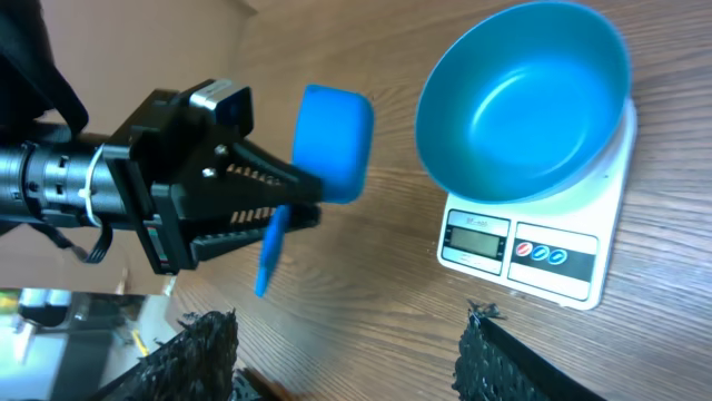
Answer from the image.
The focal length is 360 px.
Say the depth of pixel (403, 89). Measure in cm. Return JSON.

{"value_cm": 51}

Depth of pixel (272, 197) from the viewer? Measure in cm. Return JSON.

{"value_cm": 20}

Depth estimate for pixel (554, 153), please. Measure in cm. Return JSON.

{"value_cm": 32}

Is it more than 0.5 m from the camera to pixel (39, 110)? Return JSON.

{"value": false}

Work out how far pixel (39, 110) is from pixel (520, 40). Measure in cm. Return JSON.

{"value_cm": 36}

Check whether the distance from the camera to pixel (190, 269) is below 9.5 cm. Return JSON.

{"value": false}

